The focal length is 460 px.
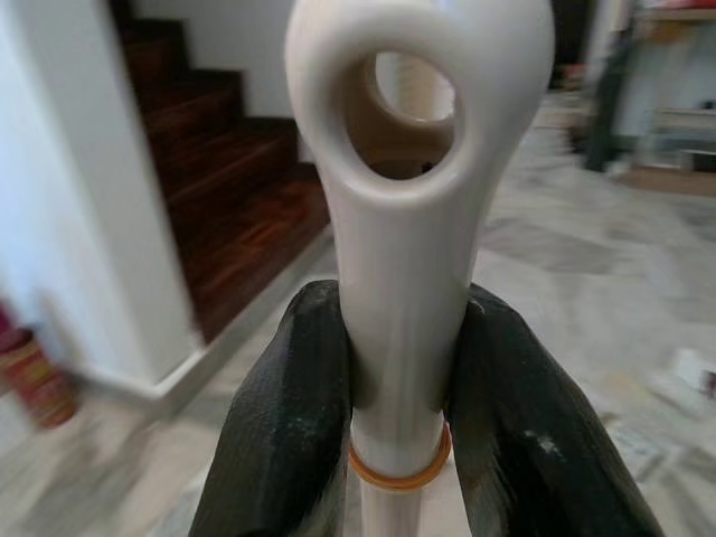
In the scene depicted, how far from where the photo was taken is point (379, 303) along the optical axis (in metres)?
0.068

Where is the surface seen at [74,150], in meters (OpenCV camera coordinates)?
(-0.450, -0.181, 0.708)

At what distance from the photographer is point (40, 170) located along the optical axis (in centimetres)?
74.0

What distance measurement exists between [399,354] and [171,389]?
3.267 ft

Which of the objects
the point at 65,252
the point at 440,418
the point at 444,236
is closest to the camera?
the point at 444,236

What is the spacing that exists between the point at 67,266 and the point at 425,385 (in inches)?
36.64

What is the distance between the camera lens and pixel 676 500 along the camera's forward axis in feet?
2.691

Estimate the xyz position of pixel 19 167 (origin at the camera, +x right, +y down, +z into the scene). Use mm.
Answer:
(-571, -165, 756)

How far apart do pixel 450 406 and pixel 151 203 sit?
865 millimetres

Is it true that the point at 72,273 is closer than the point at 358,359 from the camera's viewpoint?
No

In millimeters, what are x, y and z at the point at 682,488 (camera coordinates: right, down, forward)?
(587, 408, 838)

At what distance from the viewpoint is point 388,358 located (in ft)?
0.245

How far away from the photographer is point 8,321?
0.855 meters

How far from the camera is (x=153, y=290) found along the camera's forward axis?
0.873 metres

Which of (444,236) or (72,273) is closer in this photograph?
(444,236)

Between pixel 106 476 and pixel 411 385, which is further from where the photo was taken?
pixel 106 476

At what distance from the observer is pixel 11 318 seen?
86.3cm

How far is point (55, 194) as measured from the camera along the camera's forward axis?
75.4 cm

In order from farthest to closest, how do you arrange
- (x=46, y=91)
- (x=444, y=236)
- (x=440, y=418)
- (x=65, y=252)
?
(x=65, y=252) > (x=46, y=91) > (x=440, y=418) > (x=444, y=236)

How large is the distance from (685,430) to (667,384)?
120 millimetres

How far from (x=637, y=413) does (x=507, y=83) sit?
3.661 ft

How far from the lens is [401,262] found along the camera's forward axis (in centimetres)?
6.2
